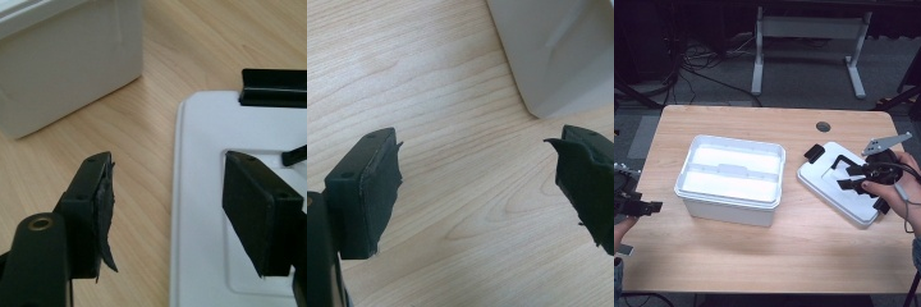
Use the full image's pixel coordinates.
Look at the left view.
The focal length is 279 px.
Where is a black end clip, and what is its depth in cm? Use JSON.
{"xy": [279, 87], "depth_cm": 24.1}
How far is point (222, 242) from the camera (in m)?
0.208
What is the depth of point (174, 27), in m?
0.331
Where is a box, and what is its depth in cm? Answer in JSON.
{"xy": [47, 71], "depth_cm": 22.0}
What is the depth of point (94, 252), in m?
0.074
